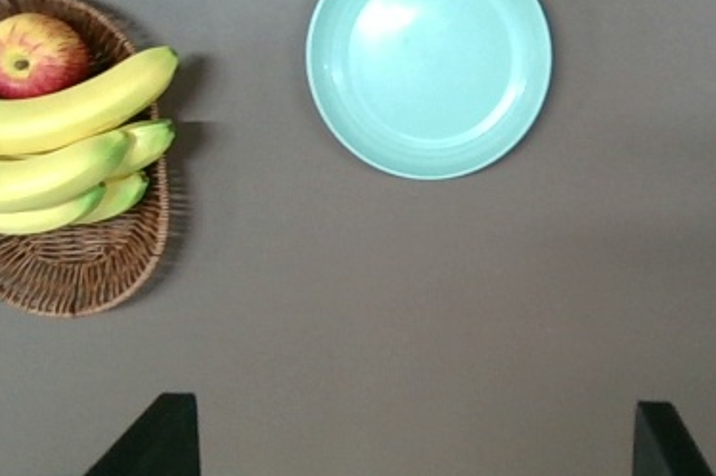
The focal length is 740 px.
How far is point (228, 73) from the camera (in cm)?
63.5
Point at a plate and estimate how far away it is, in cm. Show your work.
Location: (429, 39)
Endpoints: (307, 56), (550, 56)
Size in pixels = 550 - 307 = 243 px
Real size: about 19.9 cm
Depth = focal length * real size / size in pixels = 740 * 19.9 / 243 = 60.6 cm
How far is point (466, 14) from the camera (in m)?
0.616
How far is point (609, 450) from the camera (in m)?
0.681
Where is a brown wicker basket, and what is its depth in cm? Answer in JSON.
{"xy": [77, 270], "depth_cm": 65.8}
